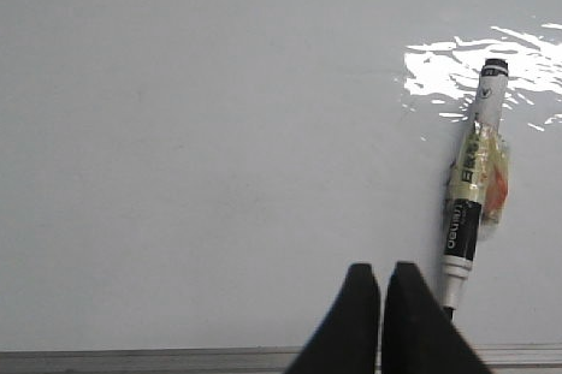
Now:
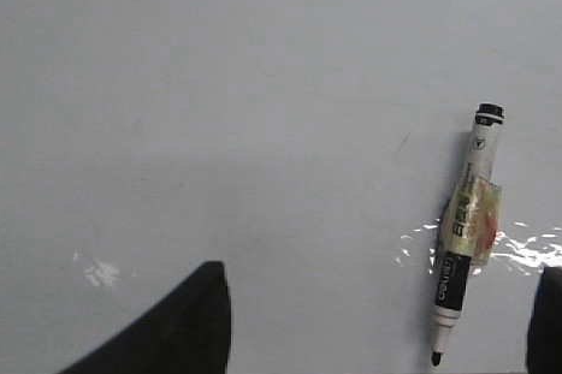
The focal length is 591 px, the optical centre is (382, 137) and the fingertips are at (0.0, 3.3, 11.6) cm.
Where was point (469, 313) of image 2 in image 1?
[481, 275]
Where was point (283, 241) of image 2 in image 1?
[284, 201]
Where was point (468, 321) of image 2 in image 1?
[480, 284]
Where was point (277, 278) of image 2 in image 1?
[276, 239]
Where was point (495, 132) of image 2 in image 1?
[501, 83]
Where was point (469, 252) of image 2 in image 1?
[479, 200]
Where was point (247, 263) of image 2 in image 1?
[246, 224]
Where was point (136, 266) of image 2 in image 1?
[129, 226]
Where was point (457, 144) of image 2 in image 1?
[463, 109]
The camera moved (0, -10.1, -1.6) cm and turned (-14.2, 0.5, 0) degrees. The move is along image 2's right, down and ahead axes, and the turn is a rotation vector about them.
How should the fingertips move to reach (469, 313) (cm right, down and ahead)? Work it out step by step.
Same point in image 1: (481, 275)
Lens distortion: small
Corrected for the turn = (481, 275) rotated by (14.2, -0.5, 0) degrees = (473, 126)
Shift in y = 126 - 313 = -187 px
Pixels from centre = 126 - 137 = -11 px
Depth = (focal length · move down - pixels from centre · move ahead) / shift = (591 · (-10.1) - (-11) · (-1.6)) / (-187) = (-5969.1 - 17.6) / (-187) = -5986.7 / (-187) = 32.0 cm
Right of the camera = (x - centre x) · depth / focal length = (469 - 382) · 32.0 / 591 = 4.7 cm
Down from the camera = (y - centre y) · depth / focal length = (313 - 137) · 32.0 / 591 = 9.5 cm
From the fingertips = (right, down, depth) - fingertips = (4.7, 9.5, 32.0) - (0.0, 3.3, 11.6) = (4.7, 6.2, 20.4) cm
Between the fingers? no
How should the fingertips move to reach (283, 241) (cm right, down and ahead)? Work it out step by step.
Same point in image 1: (284, 201)
Lens distortion: small
Corrected for the turn = (284, 201) rotated by (14.2, -0.5, 0) degrees = (278, 54)
Shift in y = 54 - 241 = -187 px
Pixels from centre = 54 - 137 = -83 px
Depth = (focal length · move down - pixels from centre · move ahead) / shift = (591 · (-10.1) - (-83) · (-1.6)) / (-187) = (-5969.1 - 132.8) / (-187) = -6101.9 / (-187) = 32.6 cm
Right of the camera = (x - centre x) · depth / focal length = (283 - 382) · 32.6 / 591 = -5.5 cm
Down from the camera = (y - centre y) · depth / focal length = (241 - 137) · 32.6 / 591 = 5.7 cm
From the fingertips = (right, down, depth) - fingertips = (-5.5, 5.7, 32.6) - (0.0, 3.3, 11.6) = (-5.5, 2.4, 21.0) cm
Between the fingers? no
